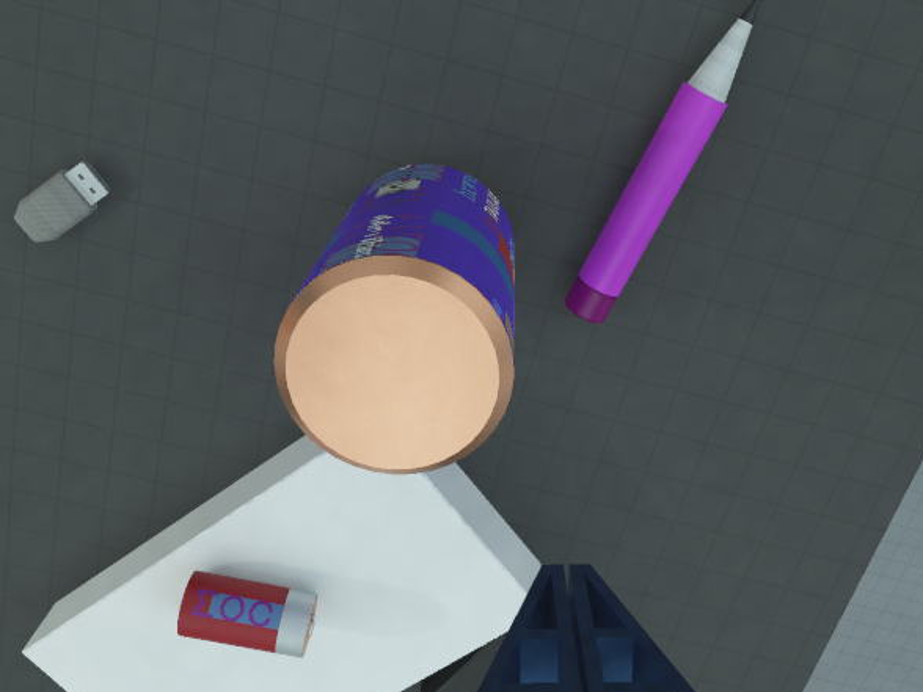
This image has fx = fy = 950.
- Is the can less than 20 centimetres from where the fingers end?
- yes
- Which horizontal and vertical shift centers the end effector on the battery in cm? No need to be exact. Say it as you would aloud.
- eleven centimetres left and thirteen centimetres down
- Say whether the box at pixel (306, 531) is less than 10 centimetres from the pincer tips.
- no
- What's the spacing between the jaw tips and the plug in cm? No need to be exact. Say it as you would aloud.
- twenty-nine centimetres
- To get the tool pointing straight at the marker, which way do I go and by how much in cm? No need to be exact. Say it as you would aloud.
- five centimetres right and three centimetres up
